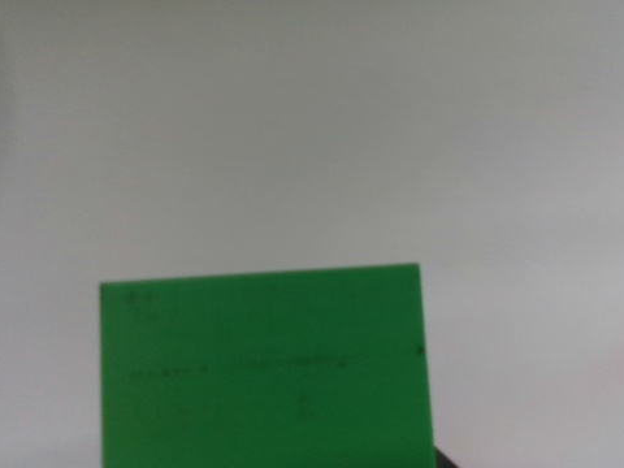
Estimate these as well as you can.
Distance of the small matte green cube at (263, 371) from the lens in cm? 9.3 cm
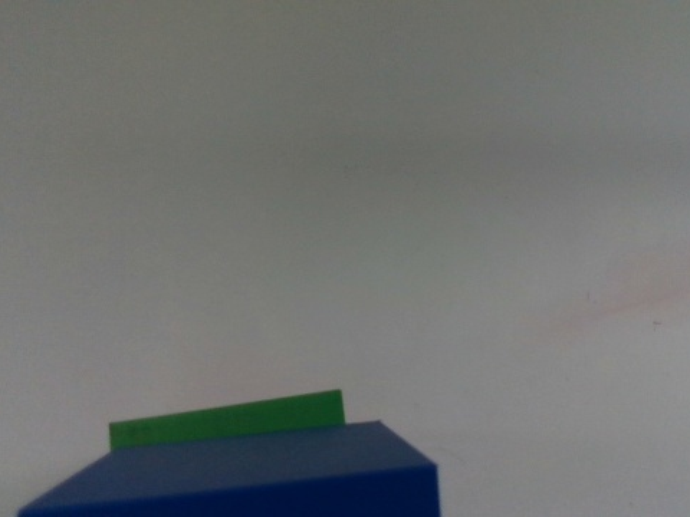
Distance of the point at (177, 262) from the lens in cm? 24.5 cm
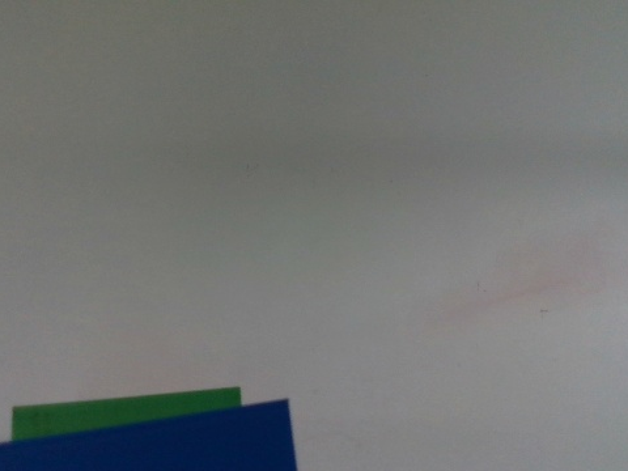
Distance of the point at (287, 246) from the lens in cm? 23.3 cm
